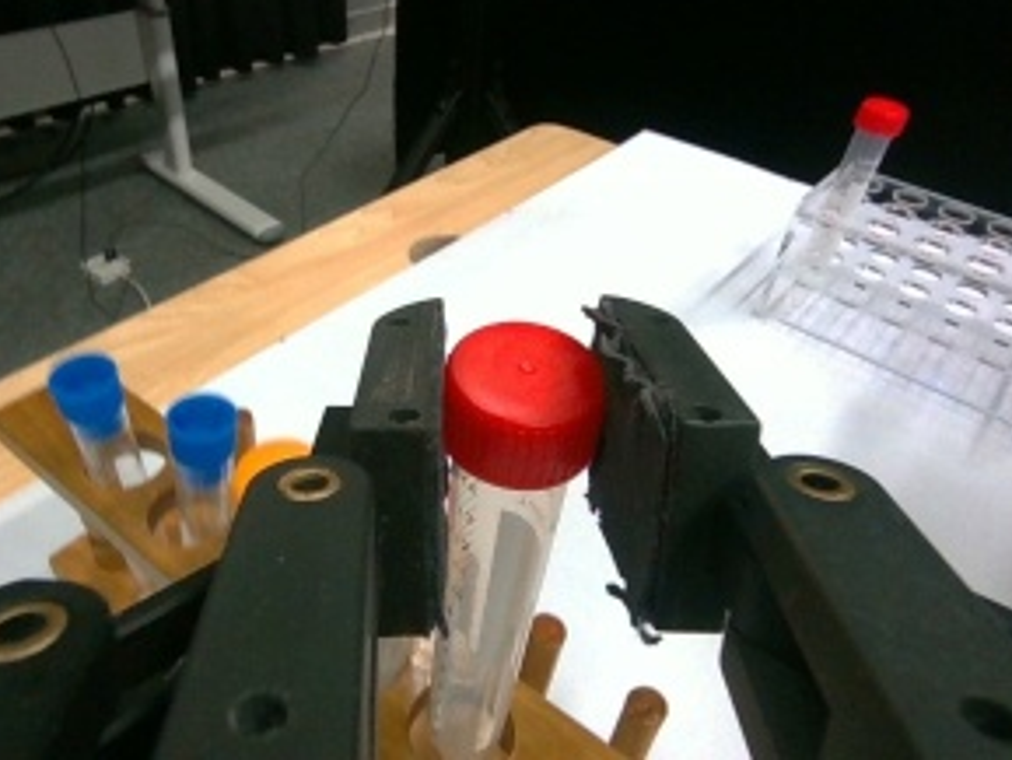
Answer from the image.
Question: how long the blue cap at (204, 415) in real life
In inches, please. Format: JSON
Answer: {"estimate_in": 0.9}

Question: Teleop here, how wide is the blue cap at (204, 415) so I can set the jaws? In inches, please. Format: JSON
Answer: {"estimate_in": 0.6}

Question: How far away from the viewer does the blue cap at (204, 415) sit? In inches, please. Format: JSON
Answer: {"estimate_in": 7.1}

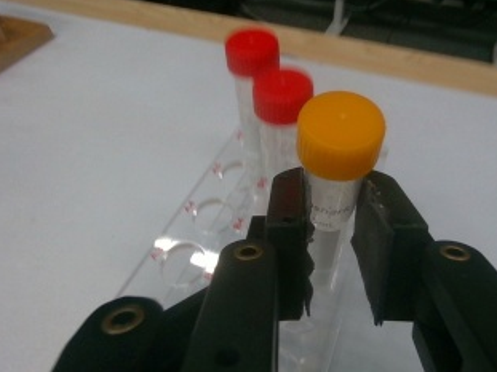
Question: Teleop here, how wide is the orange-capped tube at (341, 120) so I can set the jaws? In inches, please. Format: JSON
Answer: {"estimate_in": 0.6}

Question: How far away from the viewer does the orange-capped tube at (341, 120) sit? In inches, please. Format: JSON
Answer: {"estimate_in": 2.7}

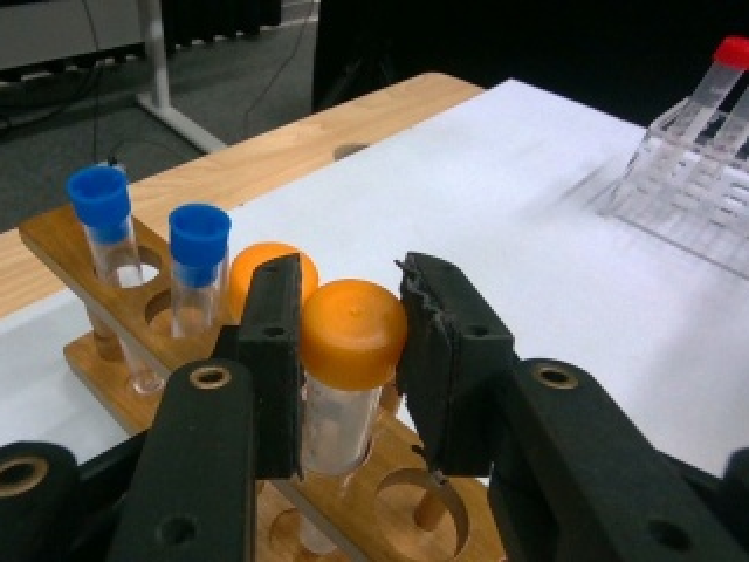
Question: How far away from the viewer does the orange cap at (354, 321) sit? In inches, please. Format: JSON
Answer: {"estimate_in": 3.5}

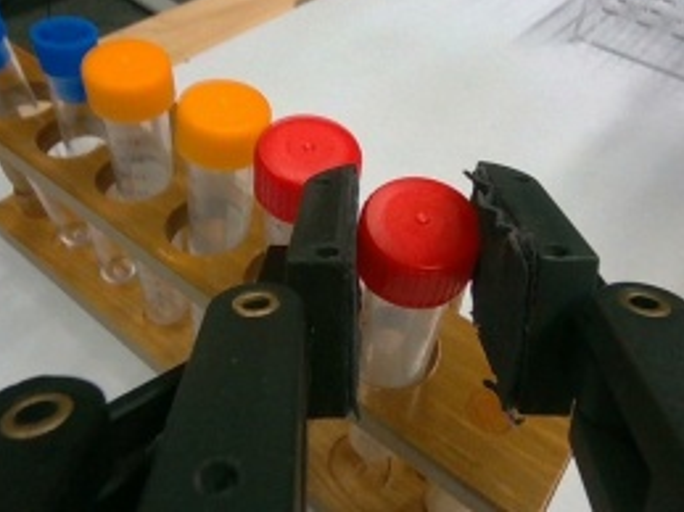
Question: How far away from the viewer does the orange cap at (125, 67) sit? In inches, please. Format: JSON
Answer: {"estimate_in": 5.4}

